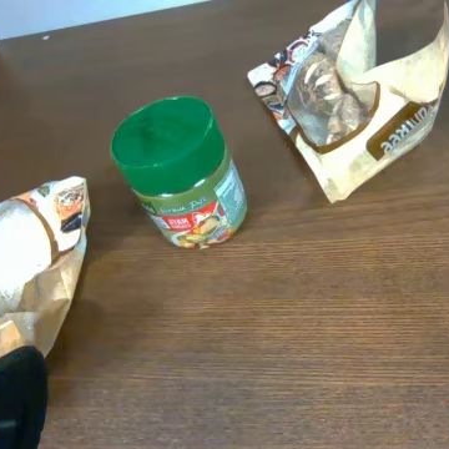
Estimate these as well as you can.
Question for the scene: gripper goes 4.2 in ahead in its facing direction — is the green-lidded jar still beyond it?
a) No
b) Yes

b)

sideways offset the green-lidded jar vs gripper
a) left by 2 in
b) right by 2 in

a)

